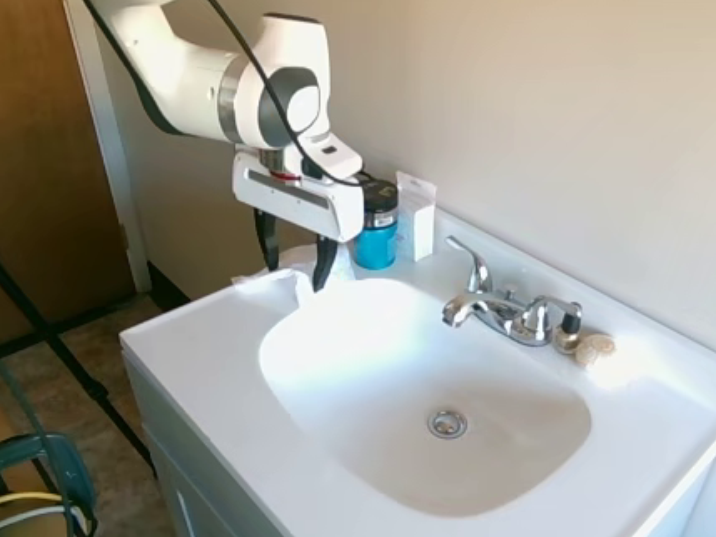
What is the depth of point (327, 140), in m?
0.802
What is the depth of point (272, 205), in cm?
85.7
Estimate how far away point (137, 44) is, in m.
0.615
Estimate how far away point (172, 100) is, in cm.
67.7
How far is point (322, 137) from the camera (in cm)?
79.0
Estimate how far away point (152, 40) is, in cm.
63.2
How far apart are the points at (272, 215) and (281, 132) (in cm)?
22.7
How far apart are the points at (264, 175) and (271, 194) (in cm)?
2.5
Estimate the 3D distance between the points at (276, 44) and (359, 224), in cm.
23.3
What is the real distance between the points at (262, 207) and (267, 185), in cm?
3.7
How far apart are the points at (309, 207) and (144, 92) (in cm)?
22.9
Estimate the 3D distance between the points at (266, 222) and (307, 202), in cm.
10.2
